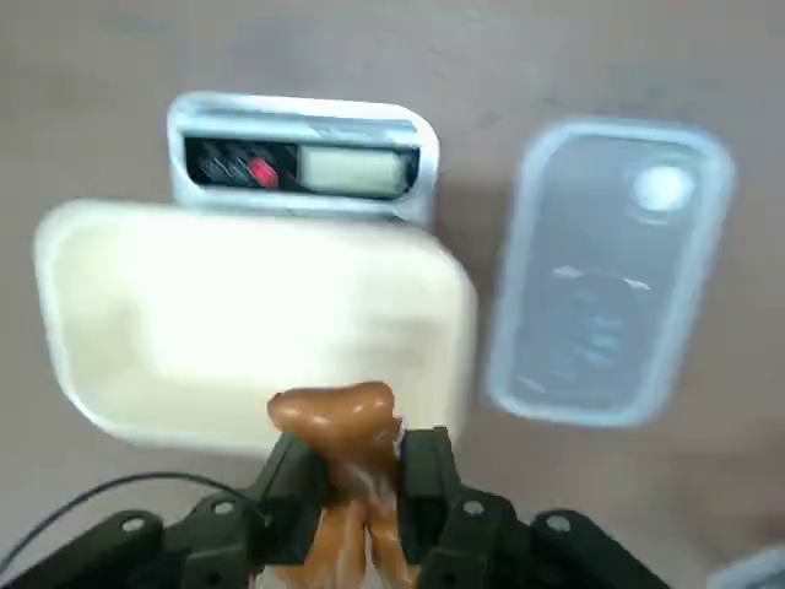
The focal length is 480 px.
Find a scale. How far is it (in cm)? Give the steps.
Pixel: (274, 153)
Opposite edges: (169, 146), (437, 167)
Size in the image = sqrt((437 - 169)**2 + (167 - 146)**2) = 269 px
Real size ~ 15.4 cm
Distance = focal length * real size / size in the image = 480 * 15.4 / 269 = 27.5 cm
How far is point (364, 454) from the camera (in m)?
0.13
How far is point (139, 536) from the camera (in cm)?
8.9
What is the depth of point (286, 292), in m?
0.28
